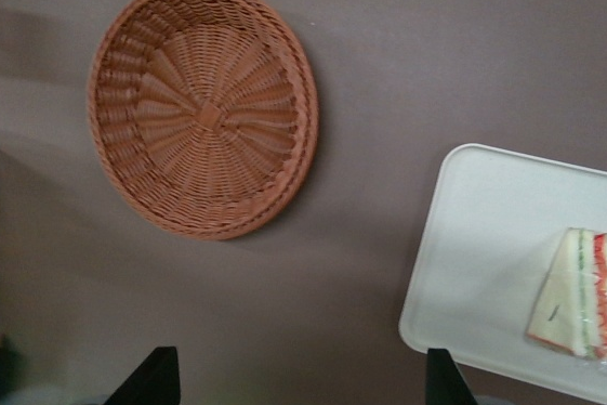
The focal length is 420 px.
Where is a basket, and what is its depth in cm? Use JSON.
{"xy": [201, 107], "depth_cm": 52.4}
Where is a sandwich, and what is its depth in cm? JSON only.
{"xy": [579, 308], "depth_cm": 48.8}
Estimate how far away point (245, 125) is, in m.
0.514
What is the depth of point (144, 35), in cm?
50.0
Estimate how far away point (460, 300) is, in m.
0.517
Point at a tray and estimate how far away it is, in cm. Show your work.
Pixel: (475, 266)
Edges: (536, 385), (594, 170)
Size in pixels = √((594 - 536)² + (385 - 170)²) = 223 px
Physical size ≈ 26.8 cm
Distance from the camera = focal length · physical size / size in pixels = 420 · 26.8 / 223 = 50.5 cm
